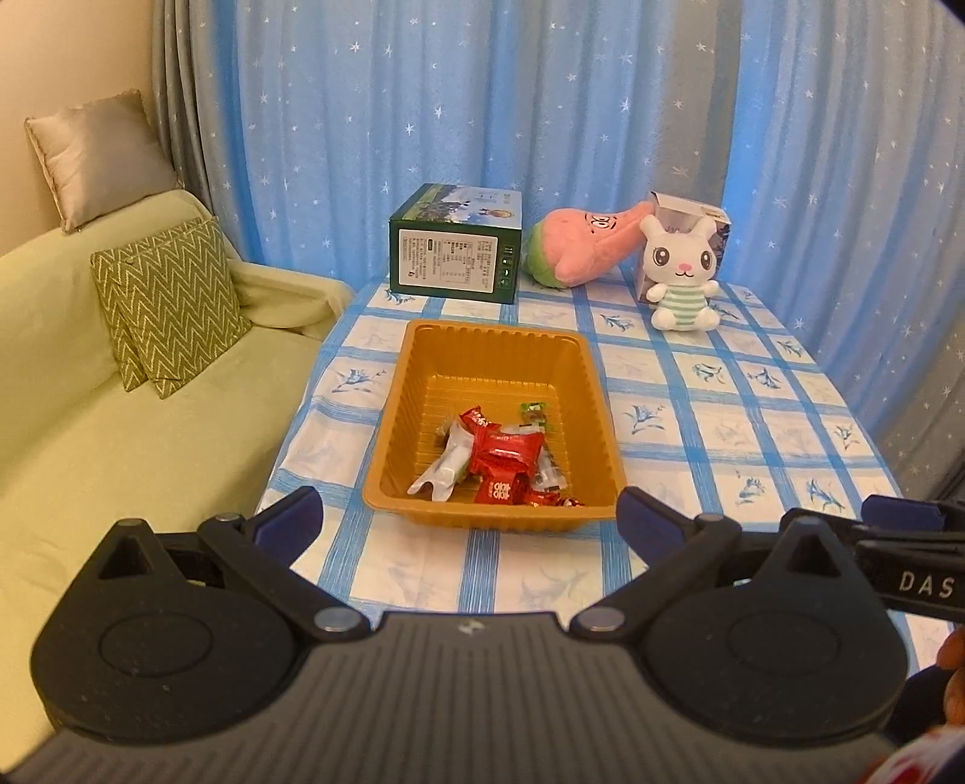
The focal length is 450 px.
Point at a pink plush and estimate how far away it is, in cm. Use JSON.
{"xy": [574, 246], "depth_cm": 70.1}
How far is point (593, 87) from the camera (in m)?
0.778
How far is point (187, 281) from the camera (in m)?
0.986
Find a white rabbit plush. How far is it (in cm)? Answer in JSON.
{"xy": [681, 262], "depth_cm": 62.1}
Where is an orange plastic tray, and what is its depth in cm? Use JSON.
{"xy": [453, 366], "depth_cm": 55.0}
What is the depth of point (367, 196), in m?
1.094
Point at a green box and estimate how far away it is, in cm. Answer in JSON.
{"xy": [453, 237], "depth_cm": 65.4}
